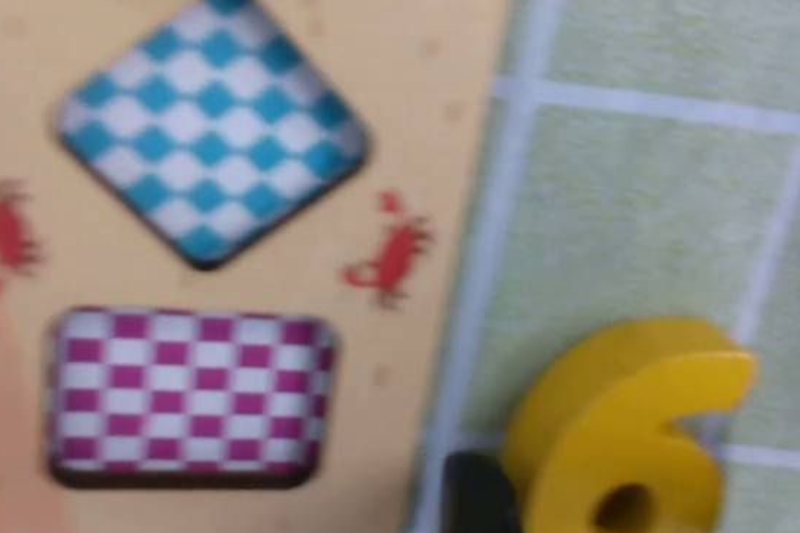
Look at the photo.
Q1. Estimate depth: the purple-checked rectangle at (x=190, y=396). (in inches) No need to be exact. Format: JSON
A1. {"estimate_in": 4}

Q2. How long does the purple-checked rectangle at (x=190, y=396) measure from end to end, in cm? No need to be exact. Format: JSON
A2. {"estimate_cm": 3}

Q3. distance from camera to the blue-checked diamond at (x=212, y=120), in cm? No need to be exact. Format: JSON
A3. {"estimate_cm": 10}

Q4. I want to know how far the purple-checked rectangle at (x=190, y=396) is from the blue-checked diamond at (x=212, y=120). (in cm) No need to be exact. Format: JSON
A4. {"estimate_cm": 4}

